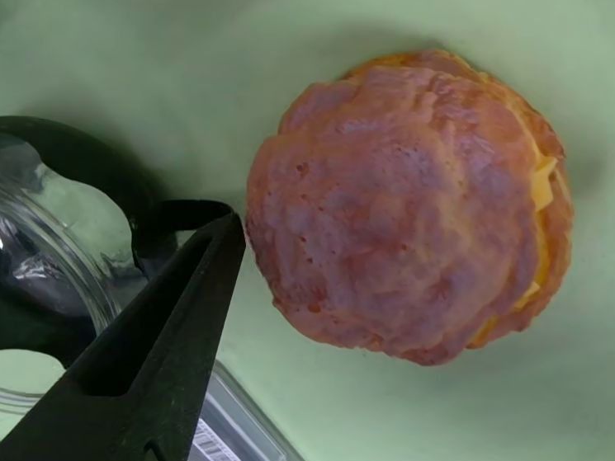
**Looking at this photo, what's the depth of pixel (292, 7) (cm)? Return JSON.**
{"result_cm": 14.3}

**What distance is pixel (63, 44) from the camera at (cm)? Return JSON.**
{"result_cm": 16.8}

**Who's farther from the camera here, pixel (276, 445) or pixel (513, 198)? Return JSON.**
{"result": "pixel (276, 445)"}

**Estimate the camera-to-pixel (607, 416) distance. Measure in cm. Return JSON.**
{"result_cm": 17.1}

